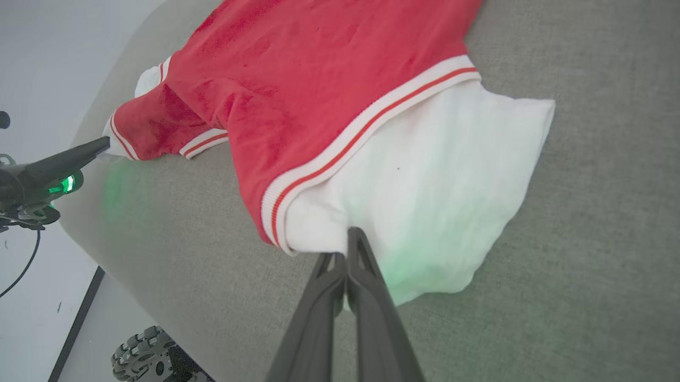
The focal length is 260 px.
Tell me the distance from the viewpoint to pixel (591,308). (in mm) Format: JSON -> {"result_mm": 117}
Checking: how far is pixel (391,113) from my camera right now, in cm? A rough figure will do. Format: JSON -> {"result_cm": 14}
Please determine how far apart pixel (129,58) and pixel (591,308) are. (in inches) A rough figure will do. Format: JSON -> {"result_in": 27}
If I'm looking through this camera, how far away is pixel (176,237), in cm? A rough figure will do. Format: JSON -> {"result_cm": 26}
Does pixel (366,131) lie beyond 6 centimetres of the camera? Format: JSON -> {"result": true}
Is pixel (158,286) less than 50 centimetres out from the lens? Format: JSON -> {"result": true}
